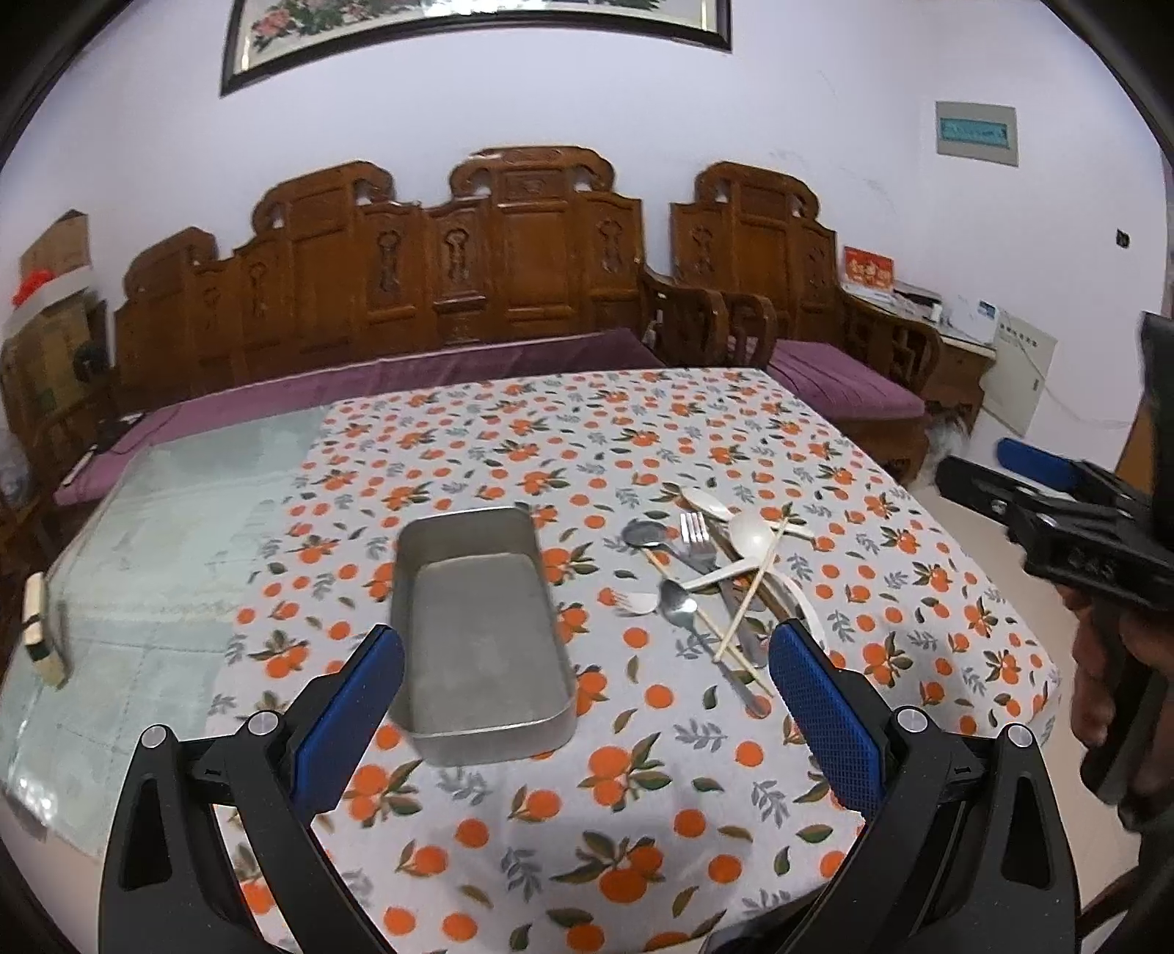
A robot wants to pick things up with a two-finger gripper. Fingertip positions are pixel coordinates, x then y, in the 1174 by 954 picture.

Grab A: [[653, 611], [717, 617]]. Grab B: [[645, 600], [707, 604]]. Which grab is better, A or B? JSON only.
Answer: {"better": "B", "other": "slips"}

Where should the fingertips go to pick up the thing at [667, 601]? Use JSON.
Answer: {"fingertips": [[647, 594], [706, 607]]}

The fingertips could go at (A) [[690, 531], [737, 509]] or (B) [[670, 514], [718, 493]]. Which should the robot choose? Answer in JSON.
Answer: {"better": "B", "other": "slips"}

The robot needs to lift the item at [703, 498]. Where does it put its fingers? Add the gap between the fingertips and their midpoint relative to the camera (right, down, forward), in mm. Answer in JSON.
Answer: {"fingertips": [[686, 523], [711, 491]], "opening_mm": 71, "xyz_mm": [125, 8, 488]}

